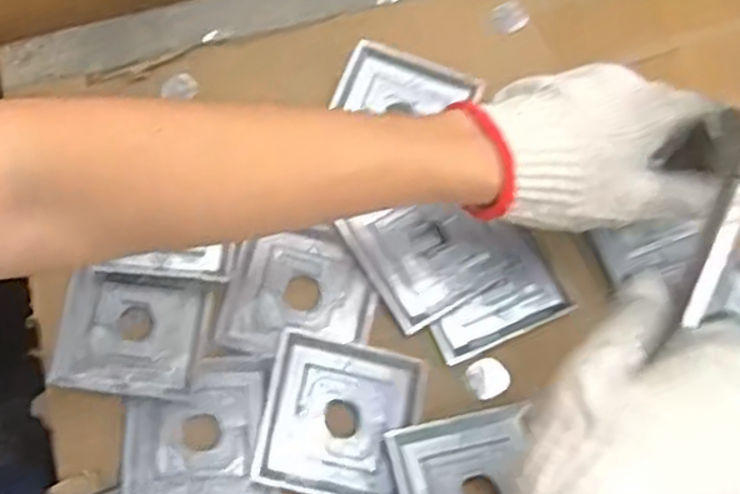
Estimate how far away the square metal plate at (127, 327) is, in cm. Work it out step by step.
Endpoints: (59, 324), (200, 342)
Physical size ~ 8.8 cm
Apparent size = sqrt((200 - 59)**2 + (342 - 324)**2) = 142 px
Focal length ~ 850 px
Depth = focal length * physical size / apparent size = 850 * 8.8 / 142 = 52.7 cm
